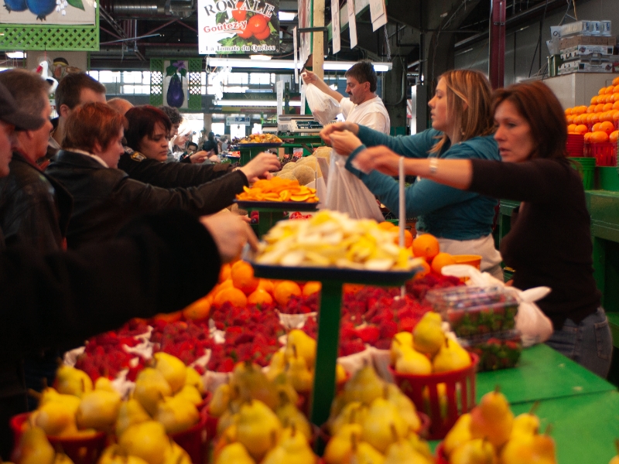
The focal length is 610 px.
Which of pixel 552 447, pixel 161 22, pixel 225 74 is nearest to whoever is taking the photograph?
pixel 552 447

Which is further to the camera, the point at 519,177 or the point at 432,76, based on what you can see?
the point at 432,76

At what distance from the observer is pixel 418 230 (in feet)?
10.6

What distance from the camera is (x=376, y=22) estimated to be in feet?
15.0

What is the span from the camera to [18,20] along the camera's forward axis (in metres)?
7.85

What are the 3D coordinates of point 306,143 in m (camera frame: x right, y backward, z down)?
(-0.03, -6.27, -0.90)

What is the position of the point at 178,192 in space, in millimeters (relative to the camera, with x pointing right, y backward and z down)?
(-656, -3074, -199)

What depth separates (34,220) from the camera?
204cm

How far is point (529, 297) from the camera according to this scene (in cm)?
196

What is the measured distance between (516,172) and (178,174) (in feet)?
8.61

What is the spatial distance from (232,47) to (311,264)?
9350 millimetres

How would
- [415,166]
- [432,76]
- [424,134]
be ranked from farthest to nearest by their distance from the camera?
1. [432,76]
2. [424,134]
3. [415,166]

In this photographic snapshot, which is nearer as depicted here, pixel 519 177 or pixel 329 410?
pixel 329 410

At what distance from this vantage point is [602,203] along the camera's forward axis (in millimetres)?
4125

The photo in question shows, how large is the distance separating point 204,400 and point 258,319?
1.97 ft

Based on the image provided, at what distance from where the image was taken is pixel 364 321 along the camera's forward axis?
6.13 feet

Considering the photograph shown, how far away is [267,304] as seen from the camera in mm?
2254

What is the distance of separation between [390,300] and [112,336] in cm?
87

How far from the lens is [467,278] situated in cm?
239

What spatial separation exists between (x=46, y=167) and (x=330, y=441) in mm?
2751

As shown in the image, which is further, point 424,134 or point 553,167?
point 424,134

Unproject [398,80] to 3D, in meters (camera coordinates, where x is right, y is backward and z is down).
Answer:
(2.16, -14.84, -3.67)

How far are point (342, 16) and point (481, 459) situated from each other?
13629 millimetres
